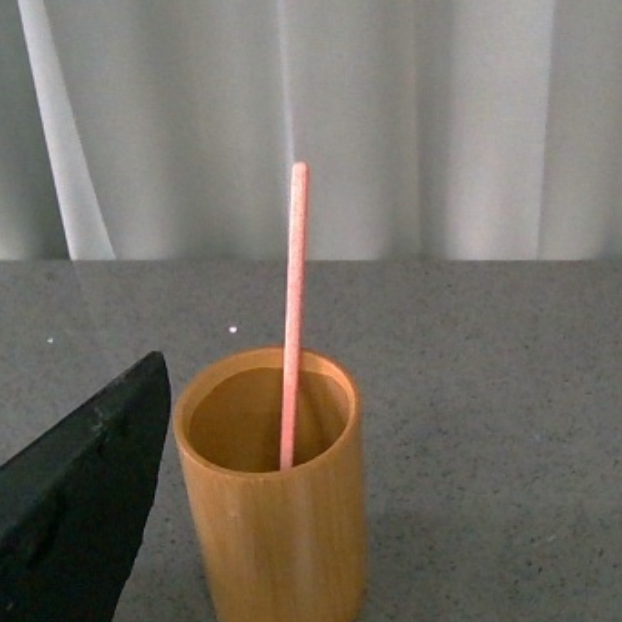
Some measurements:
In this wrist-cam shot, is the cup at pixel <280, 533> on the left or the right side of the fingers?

Easy: left.

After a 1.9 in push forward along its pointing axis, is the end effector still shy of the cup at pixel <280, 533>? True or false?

True

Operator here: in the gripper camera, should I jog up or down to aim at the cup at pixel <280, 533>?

Go down.

